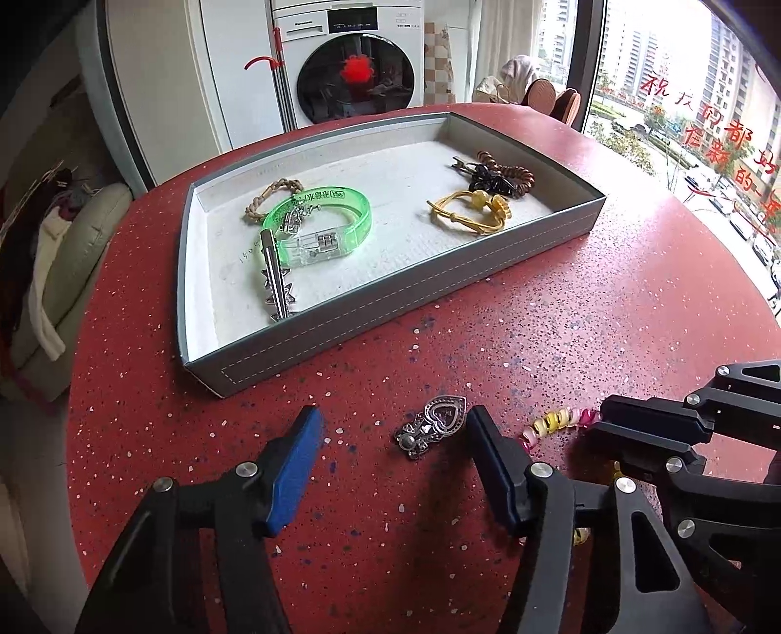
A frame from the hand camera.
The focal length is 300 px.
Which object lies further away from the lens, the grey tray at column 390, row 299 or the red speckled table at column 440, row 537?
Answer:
The grey tray is the farther one.
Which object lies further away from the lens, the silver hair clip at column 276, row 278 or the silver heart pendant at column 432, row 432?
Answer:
The silver hair clip is the farther one.
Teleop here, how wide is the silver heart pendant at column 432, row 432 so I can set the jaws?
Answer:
I'd put it at 1.5 centimeters.
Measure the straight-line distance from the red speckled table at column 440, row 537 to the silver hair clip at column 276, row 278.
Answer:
Best guess: 14.7 centimeters.
